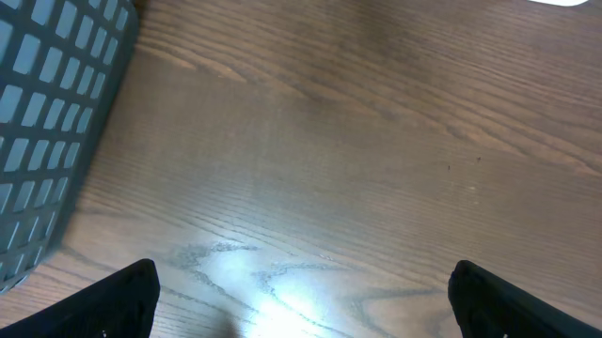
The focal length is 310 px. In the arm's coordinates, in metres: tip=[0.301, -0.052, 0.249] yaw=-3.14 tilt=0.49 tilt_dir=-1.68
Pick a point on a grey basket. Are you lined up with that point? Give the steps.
Grey basket: at (68, 38)
Going straight down, the gripper lands at: (289, 204)
Error right in the image ≈ -0.178 m
Error up in the image ≈ 0.138 m
Image right, in the arm's axes = (cos(yaw), sin(yaw)) = (cos(-3.14), sin(-3.14)) = (-1.000, -0.002)
Image up, in the arm's axes = (-sin(yaw), cos(yaw)) = (0.002, -1.000)
Move = error right × image right + error up × image up = -0.178 × (-1.000, -0.002) + 0.138 × (0.002, -1.000) = (0.178, -0.138) m
Target = tip + move = (0.301, -0.052) + (0.178, -0.138) = (0.479, -0.190) m
Length of the move = √(0.178² + (-0.138)²) = 0.225 m
Lined up (within 0.02 m)? 0.225 ≥ 0.02, so no
